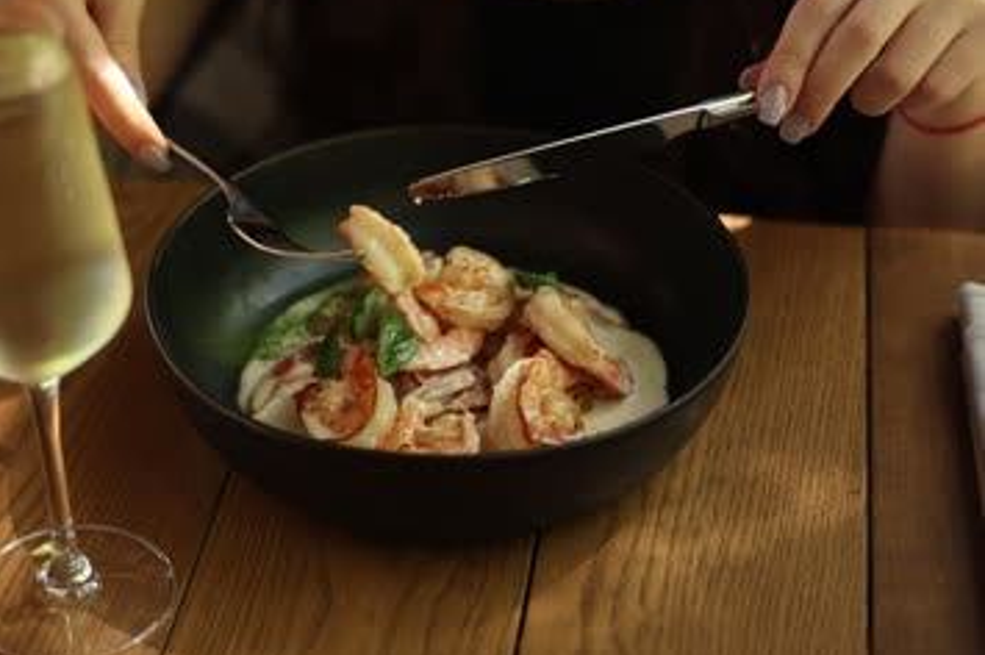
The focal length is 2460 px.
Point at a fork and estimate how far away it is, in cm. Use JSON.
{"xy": [256, 217], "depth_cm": 95.0}
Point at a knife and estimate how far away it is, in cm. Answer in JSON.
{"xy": [581, 151], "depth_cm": 92.5}
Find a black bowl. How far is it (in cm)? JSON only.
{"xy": [514, 228], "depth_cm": 98.2}
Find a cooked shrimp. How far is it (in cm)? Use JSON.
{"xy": [575, 339], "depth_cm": 86.7}
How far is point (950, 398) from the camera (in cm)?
89.3
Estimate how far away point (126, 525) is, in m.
0.86
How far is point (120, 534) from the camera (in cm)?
85.3
